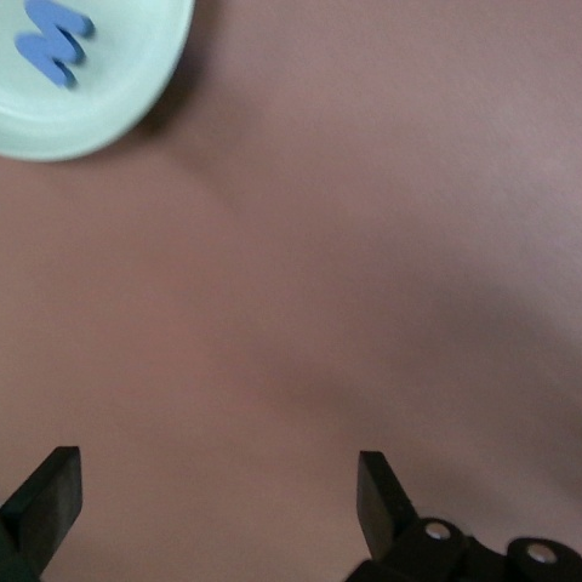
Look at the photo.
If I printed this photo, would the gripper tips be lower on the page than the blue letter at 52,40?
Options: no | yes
yes
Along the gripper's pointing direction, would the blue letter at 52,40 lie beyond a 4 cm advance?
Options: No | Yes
Yes
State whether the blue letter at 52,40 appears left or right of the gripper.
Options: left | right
left
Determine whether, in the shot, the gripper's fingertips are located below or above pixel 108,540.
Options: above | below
above
